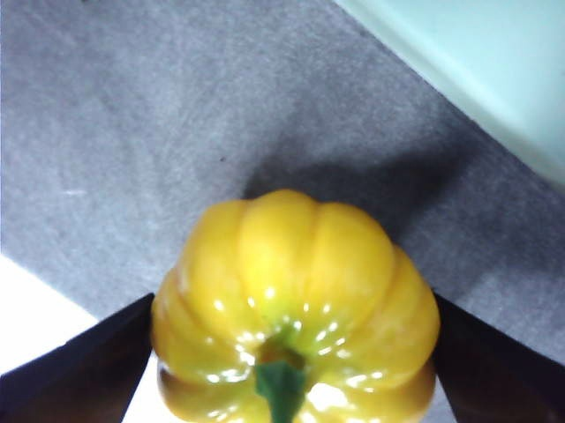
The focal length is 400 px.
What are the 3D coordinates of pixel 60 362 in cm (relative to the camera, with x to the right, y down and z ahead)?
(-4.7, 3.1, 8.2)

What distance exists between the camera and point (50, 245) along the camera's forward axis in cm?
15.5

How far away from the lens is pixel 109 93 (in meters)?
0.13

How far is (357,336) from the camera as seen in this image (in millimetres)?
88

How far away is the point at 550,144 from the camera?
0.227 feet

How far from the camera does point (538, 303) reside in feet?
0.45

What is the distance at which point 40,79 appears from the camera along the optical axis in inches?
5.30

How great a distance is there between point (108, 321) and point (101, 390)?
0.02 m

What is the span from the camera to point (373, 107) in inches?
4.86

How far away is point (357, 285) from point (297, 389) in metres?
0.03

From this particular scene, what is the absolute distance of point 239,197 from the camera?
139mm

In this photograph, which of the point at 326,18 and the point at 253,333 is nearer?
the point at 253,333

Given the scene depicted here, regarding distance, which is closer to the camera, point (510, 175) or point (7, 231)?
point (510, 175)

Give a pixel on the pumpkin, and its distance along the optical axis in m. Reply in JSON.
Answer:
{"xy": [291, 265], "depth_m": 0.089}

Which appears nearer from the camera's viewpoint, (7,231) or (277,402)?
(277,402)

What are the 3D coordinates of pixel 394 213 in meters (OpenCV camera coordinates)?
(0.035, 0.001, 0.134)

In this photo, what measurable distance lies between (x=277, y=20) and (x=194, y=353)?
0.313ft

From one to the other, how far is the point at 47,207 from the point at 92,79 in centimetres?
5.3
